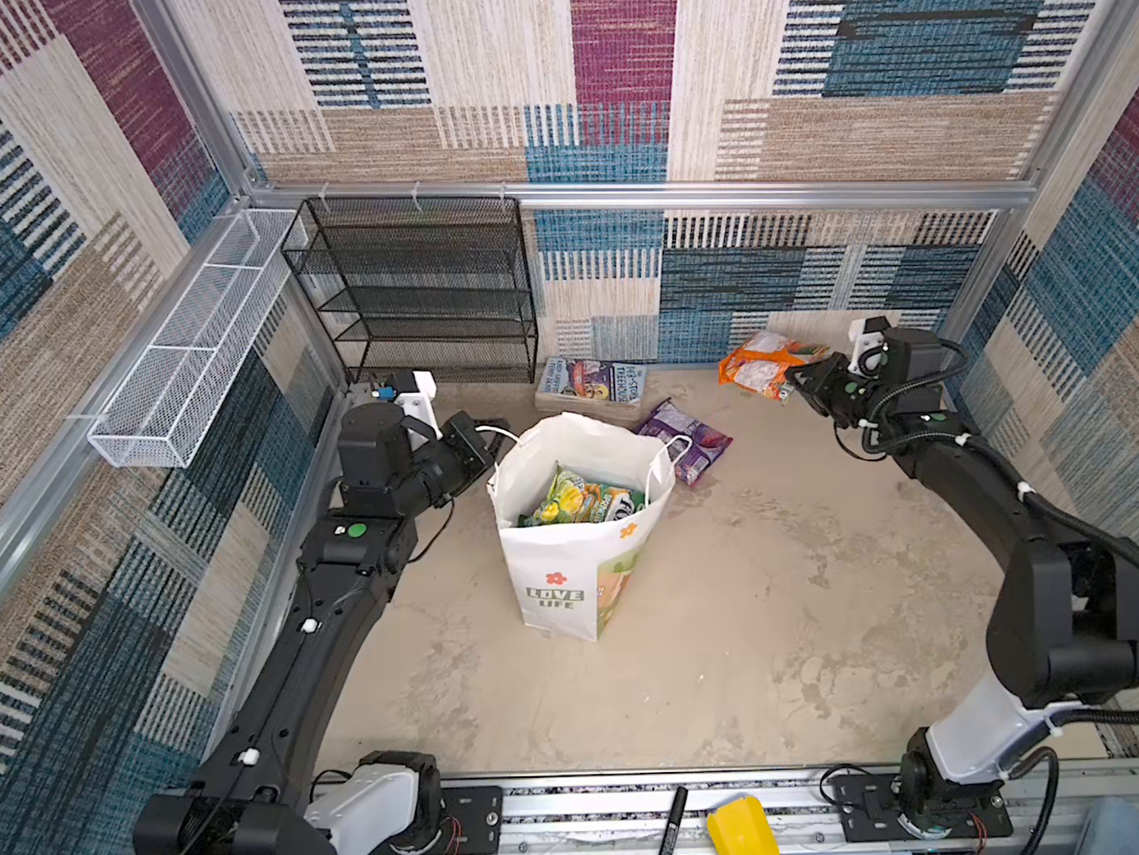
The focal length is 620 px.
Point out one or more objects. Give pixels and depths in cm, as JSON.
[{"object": "yellow plastic scoop", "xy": [744, 836], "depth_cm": 73.3}, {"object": "black wire shelf rack", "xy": [383, 266], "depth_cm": 107.6}, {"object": "paperback book", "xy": [600, 381], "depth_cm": 119.3}, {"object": "white wire mesh basket", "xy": [228, 291], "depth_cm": 86.1}]
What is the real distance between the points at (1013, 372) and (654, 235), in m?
0.66
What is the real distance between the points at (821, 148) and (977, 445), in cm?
55.0
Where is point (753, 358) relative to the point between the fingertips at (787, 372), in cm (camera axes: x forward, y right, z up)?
5.9, -3.7, 2.7
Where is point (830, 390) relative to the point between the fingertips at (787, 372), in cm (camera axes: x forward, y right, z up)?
-9.4, 3.0, -3.2
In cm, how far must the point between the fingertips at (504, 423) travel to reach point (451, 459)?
11.4
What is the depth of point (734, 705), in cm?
83.8
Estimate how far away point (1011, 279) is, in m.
1.06
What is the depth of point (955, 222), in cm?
106.0
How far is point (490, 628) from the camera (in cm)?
89.8
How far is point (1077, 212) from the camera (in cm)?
90.2
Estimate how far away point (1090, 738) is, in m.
0.81
